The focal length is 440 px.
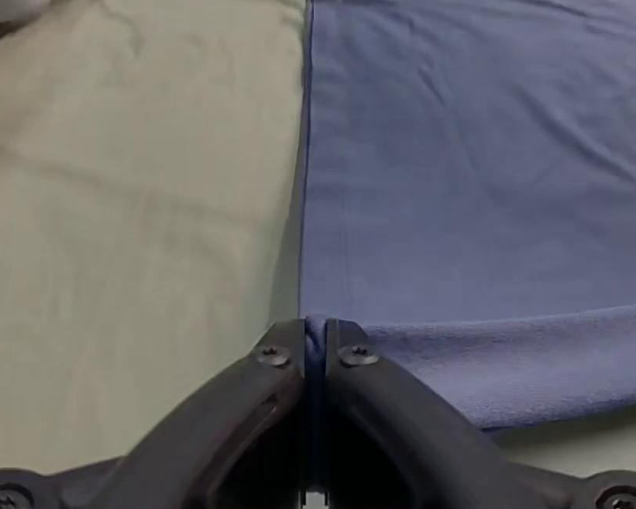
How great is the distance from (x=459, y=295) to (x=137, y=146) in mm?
222

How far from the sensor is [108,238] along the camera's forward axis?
9.33 inches

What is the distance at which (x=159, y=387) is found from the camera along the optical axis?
0.192m

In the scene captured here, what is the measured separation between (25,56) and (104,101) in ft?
0.554

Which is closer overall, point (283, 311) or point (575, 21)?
point (283, 311)

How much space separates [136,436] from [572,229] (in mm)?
240

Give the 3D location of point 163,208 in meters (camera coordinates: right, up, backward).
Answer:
(-0.090, 0.024, -0.247)

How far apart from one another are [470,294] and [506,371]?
7.2cm

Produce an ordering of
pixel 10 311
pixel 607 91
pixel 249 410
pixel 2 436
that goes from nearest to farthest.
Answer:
pixel 249 410 → pixel 2 436 → pixel 10 311 → pixel 607 91

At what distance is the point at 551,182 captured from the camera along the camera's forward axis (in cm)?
23.7

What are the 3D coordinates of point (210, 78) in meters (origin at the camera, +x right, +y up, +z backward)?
(-0.084, 0.132, -0.311)

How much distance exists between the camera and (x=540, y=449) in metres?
0.169

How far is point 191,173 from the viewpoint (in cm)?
26.0

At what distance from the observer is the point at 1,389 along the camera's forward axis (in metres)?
0.189

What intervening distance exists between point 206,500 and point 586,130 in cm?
30.4

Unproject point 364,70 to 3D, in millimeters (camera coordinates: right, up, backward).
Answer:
(35, 134, -302)

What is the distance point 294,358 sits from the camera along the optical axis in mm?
99

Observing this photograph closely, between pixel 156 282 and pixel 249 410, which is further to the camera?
pixel 156 282

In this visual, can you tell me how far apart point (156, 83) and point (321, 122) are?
14.5 centimetres

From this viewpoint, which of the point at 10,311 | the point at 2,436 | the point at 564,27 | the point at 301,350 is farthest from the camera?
the point at 564,27

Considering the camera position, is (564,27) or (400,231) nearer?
(400,231)

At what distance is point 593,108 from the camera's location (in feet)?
0.880

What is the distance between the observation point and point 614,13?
1.113 feet
